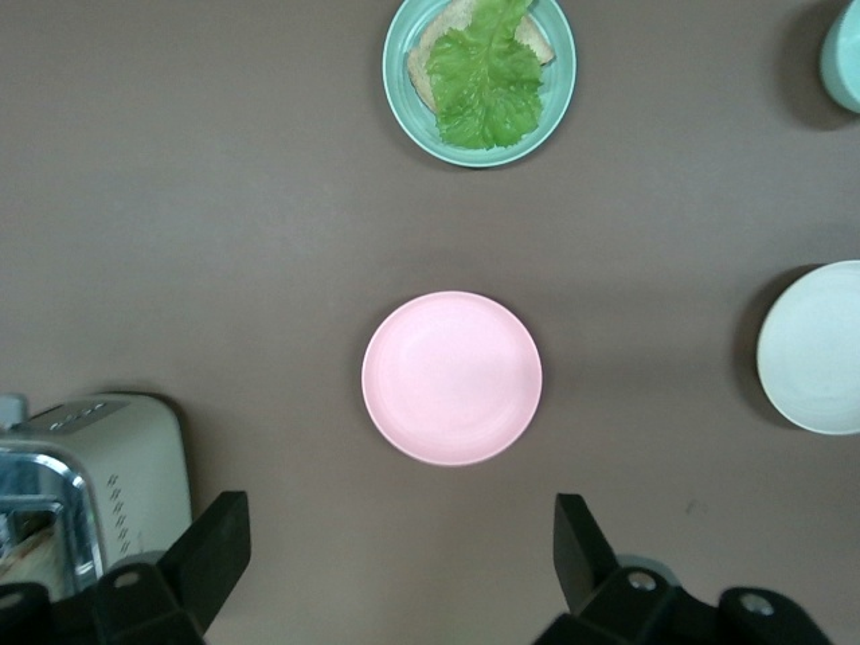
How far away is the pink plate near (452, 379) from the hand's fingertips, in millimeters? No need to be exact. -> 444 millimetres
